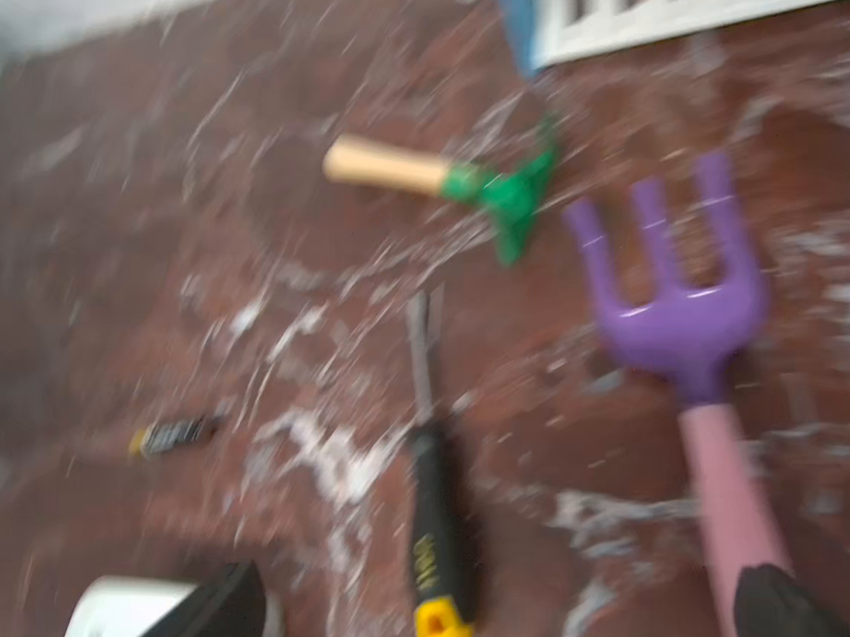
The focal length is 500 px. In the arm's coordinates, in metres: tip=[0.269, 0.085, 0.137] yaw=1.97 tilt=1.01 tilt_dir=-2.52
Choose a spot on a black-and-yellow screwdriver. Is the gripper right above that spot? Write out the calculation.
Black-and-yellow screwdriver: at (444, 575)
Where the gripper would land: (603, 590)
Gap right in the picture: about -0.059 m
Gap up in the picture: about 0.004 m
Picture right, in the arm's axes = (cos(yaw), sin(yaw)) = (cos(1.97), sin(1.97)) = (-0.389, 0.921)
Picture up, in the arm's axes = (-sin(yaw), cos(yaw)) = (-0.921, -0.389)
Move = gap right * picture right + gap up * picture up = -0.059 * (-0.389, 0.921) + 0.004 * (-0.921, -0.389) = (0.019, -0.056) m
Target = tip + move = (0.269, 0.085) + (0.019, -0.056) = (0.288, 0.029) m
Length of the move = sqrt(0.019^2 + (-0.056)^2) = 0.059 m
Lined up (within 0.02 m)? 0.059 >= 0.02, so no
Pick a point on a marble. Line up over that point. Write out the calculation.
Marble: at (127, 268)
Where the gripper would land: (603, 590)
Gap right in the picture: about -0.345 m
Gap up in the picture: about 0.203 m
Picture right, in the arm's axes = (cos(yaw), sin(yaw)) = (cos(1.97), sin(1.97)) = (-0.389, 0.921)
Picture up, in the arm's axes = (-sin(yaw), cos(yaw)) = (-0.921, -0.389)
Move = gap right * picture right + gap up * picture up = -0.345 * (-0.389, 0.921) + 0.203 * (-0.921, -0.389) = (-0.053, -0.397) m
Target = tip + move = (0.269, 0.085) + (-0.053, -0.397) = (0.216, -0.312) m
Length of the move = sqrt((-0.053)^2 + (-0.397)^2) = 0.401 m
Lined up to begin with (within 0.02 m)? 0.401 >= 0.02, so no
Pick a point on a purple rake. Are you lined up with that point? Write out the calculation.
Purple rake: at (676, 336)
Where the gripper would land: (603, 590)
Gap right in the picture: about 0.044 m
Gap up in the picture: about 0.093 m
Picture right, in the arm's axes = (cos(yaw), sin(yaw)) = (cos(1.97), sin(1.97)) = (-0.389, 0.921)
Picture up, in the arm's axes = (-sin(yaw), cos(yaw)) = (-0.921, -0.389)
Move = gap right * picture right + gap up * picture up = 0.044 * (-0.389, 0.921) + 0.093 * (-0.921, -0.389) = (-0.103, 0.004) m
Target = tip + move = (0.269, 0.085) + (-0.103, 0.004) = (0.166, 0.089) m
Length of the move = sqrt((-0.103)^2 + 0.004^2) = 0.103 m
Lined up (within 0.02 m)? 0.103 >= 0.02, so no
